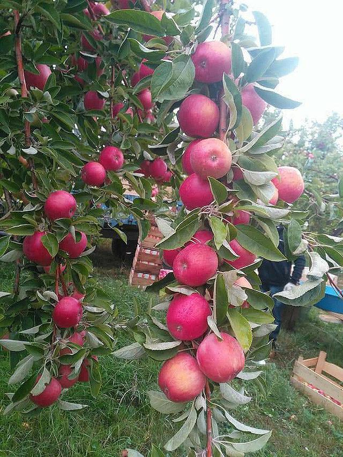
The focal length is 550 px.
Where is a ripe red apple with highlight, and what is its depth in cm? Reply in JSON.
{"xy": [220, 357], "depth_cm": 90.8}
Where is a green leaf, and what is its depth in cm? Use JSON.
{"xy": [136, 21], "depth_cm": 100.8}
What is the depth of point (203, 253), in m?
0.926
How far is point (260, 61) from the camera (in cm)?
95.9
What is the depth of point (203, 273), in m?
0.932
